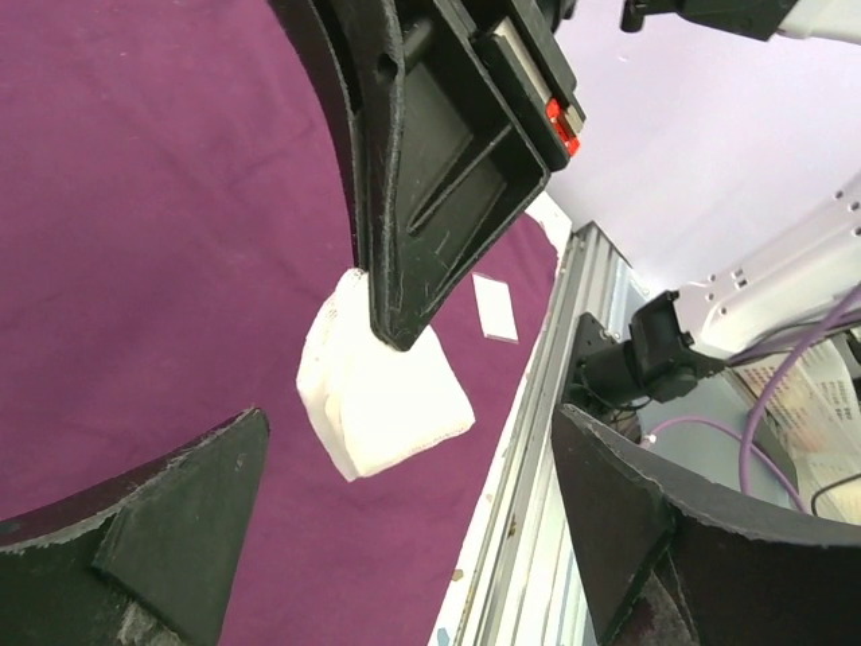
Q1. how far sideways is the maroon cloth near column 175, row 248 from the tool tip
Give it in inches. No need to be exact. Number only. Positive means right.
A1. -6

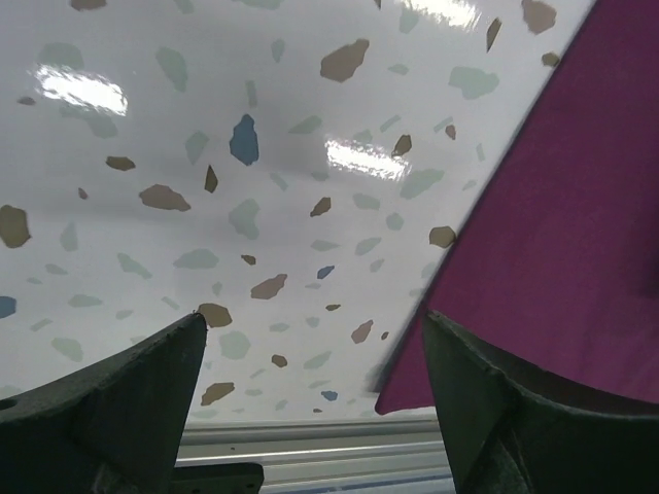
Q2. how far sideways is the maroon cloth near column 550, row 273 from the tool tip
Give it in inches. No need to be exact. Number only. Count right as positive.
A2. 6

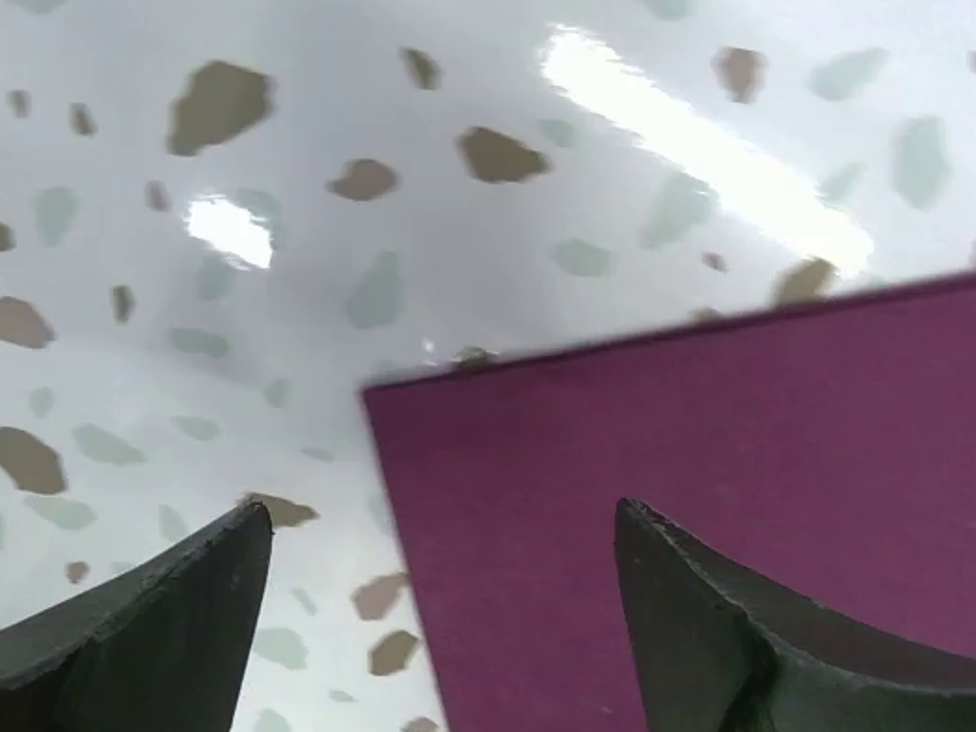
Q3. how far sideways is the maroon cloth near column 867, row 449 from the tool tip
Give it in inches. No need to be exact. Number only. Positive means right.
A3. 4

